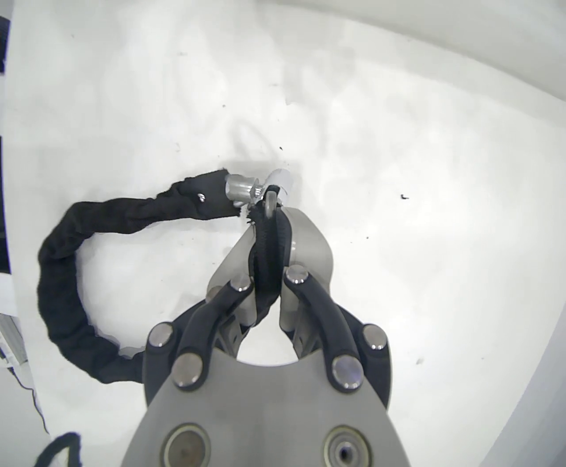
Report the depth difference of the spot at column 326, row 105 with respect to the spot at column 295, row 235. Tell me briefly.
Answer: By about 74 mm.
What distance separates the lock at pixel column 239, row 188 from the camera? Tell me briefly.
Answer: 140 mm from the camera.
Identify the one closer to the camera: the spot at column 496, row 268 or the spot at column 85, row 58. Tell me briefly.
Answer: The spot at column 85, row 58 is nearer.
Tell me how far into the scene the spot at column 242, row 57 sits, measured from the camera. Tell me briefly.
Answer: Looks like 153 mm.
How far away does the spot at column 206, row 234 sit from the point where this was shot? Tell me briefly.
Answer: I'd say 178 mm.
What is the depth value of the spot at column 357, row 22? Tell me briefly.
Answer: Roughly 148 mm from the viewpoint.
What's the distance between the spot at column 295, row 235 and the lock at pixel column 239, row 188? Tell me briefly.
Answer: I'd say 69 mm.
